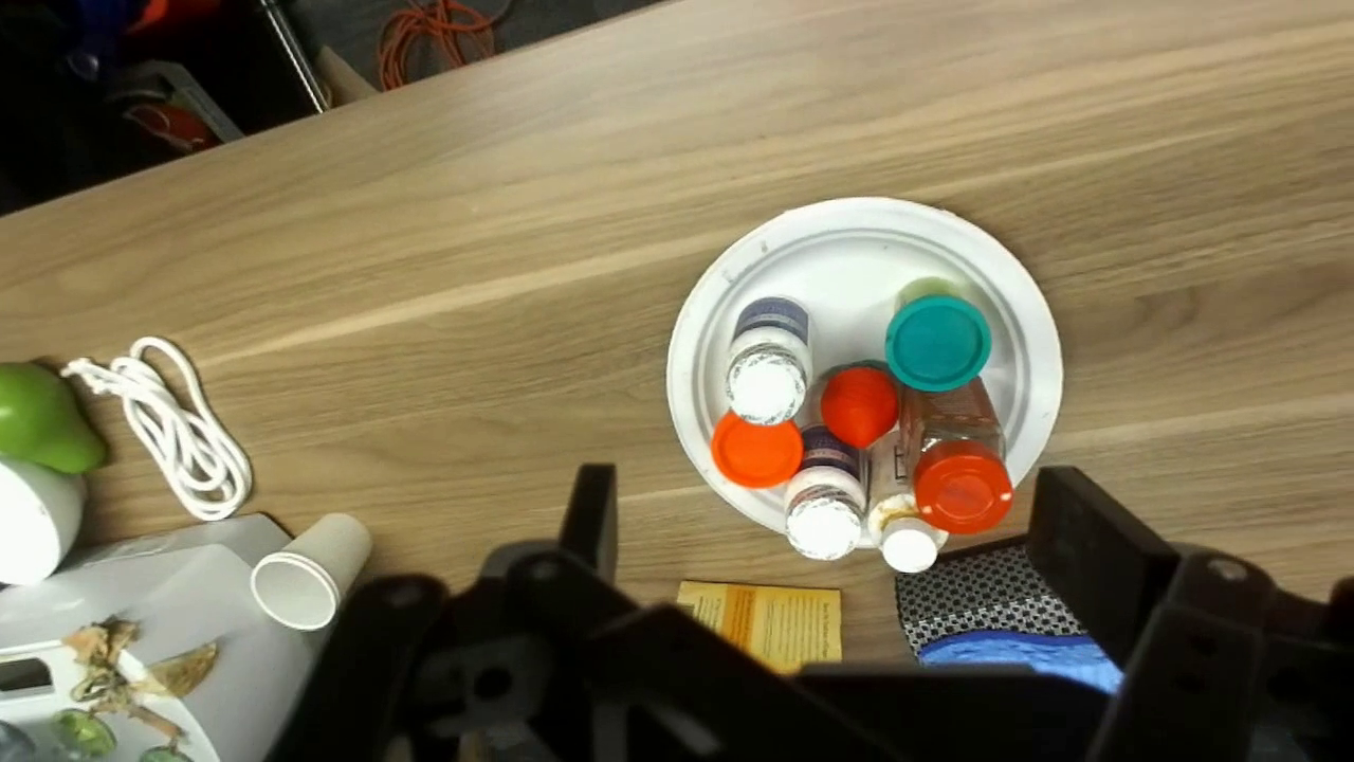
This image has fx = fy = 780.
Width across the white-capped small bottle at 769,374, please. 4.1 cm
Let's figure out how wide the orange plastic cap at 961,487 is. 4.3 cm
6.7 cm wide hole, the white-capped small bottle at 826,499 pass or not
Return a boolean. true
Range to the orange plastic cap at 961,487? 35.7 cm
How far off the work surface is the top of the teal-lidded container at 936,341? 5.7 cm
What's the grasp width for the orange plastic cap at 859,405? 4.2 cm
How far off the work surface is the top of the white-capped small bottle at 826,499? 8.7 cm
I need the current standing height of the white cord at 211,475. 1.8 cm
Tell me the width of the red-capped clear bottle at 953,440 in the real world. 4.4 cm
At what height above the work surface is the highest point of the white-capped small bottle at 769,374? 8.7 cm
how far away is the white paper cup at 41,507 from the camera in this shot 55.7 cm
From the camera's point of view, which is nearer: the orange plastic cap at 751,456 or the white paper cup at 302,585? the orange plastic cap
